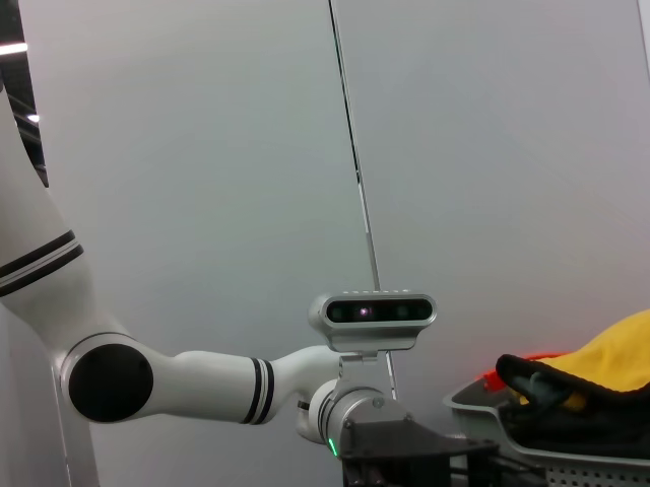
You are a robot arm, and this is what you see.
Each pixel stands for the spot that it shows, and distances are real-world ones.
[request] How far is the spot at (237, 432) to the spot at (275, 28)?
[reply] approx. 52.7 cm
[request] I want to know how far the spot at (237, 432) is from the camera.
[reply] approx. 80.8 cm
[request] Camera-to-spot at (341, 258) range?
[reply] approx. 81.6 cm
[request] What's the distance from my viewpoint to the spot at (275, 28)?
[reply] approx. 79.5 cm
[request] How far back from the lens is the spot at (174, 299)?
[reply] approx. 78.8 cm
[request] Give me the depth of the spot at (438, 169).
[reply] approx. 82.6 cm
